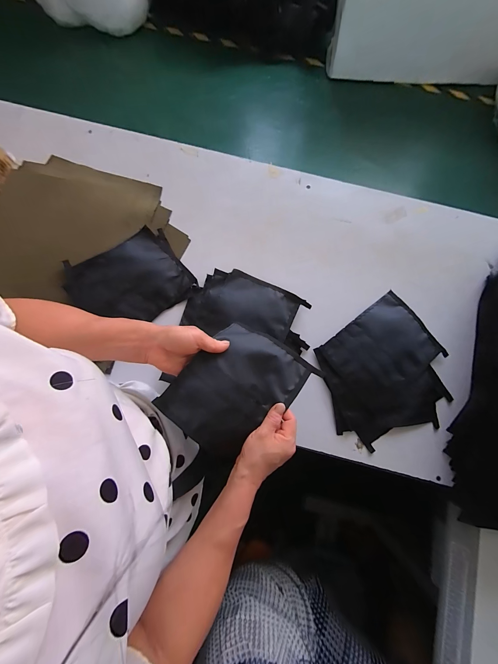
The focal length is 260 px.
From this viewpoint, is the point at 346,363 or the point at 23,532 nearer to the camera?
the point at 23,532

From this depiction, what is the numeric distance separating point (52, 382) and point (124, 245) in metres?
0.370

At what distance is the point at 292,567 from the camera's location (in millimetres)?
642

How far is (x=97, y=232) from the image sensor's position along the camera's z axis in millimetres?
511

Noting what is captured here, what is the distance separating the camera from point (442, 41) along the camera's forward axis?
143.8 centimetres

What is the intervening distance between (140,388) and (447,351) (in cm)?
58.5

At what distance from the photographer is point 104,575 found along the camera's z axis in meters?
0.176

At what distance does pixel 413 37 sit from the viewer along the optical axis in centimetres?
146.5

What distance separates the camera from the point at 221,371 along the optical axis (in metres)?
0.375

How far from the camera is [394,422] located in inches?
19.08

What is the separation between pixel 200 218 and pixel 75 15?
2.291 m

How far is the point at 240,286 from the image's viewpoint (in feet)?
1.700

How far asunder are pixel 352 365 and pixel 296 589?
545 mm

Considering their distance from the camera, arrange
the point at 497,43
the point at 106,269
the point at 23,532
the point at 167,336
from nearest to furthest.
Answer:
1. the point at 23,532
2. the point at 167,336
3. the point at 106,269
4. the point at 497,43

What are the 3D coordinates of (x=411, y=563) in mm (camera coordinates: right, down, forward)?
(473, 675, 750)

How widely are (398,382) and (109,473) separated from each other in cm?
48.4

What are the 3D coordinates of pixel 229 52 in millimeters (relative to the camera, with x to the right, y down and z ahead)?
(-125, -1799, 1653)

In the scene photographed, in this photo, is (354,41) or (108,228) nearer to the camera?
(108,228)

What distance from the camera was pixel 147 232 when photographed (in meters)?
0.528

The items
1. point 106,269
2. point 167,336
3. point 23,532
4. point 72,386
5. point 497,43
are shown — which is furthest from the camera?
point 497,43

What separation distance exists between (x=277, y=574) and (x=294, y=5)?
2.613 metres

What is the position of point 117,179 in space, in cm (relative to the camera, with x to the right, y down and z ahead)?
(-28.8, -33.3, 56.1)

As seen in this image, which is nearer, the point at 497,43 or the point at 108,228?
the point at 108,228
